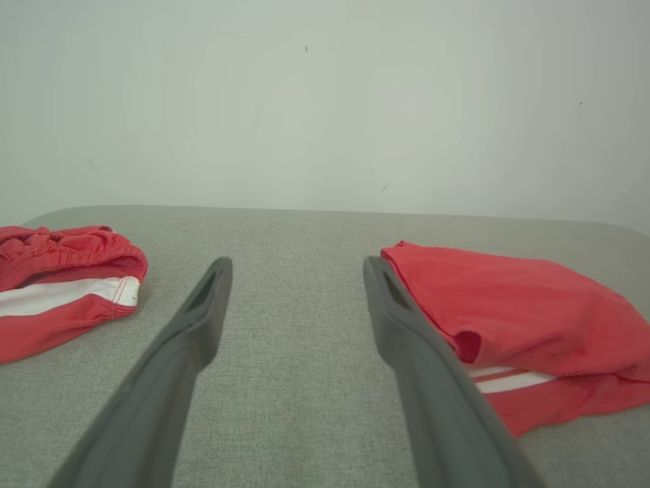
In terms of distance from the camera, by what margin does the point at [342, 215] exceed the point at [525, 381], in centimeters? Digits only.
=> 27.4
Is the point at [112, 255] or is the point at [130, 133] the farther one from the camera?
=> point at [130, 133]
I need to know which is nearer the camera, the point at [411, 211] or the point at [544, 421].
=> point at [544, 421]
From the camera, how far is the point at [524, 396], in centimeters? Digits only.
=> 22.7
